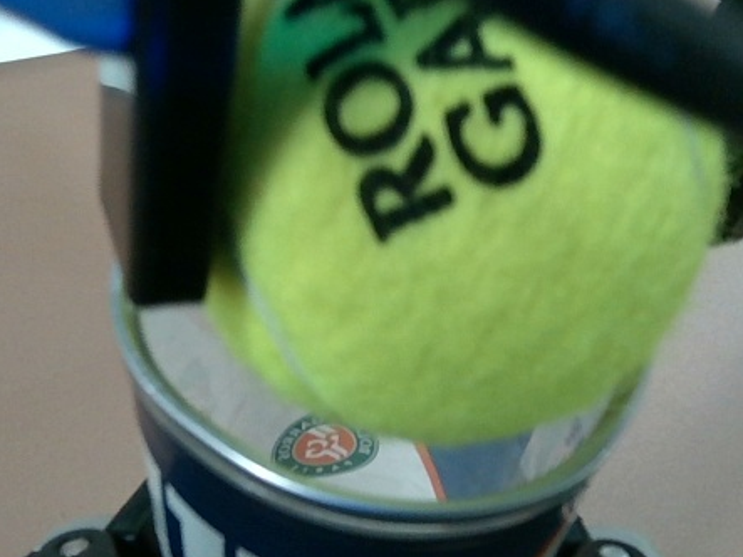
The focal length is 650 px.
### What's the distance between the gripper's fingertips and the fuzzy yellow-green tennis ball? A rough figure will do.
Roughly 119 millimetres.

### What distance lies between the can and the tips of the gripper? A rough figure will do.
Roughly 87 millimetres.

